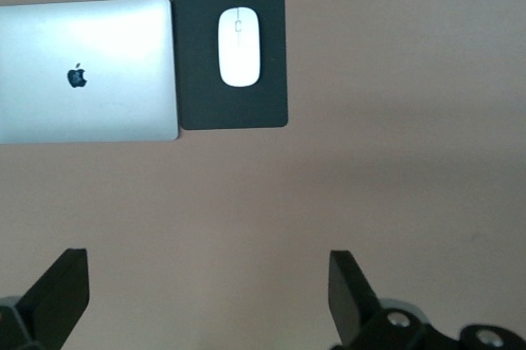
If the laptop rested centered on top of the mouse, would it hide the mouse from a camera looking straight down?
=> yes
If the laptop should be pushed away from the mouse, do the fingers go on its right or left side in the camera image?
=> right
Using column numbers that increase to the right, is the column of the laptop the smaller number compared with the mouse?
=> yes
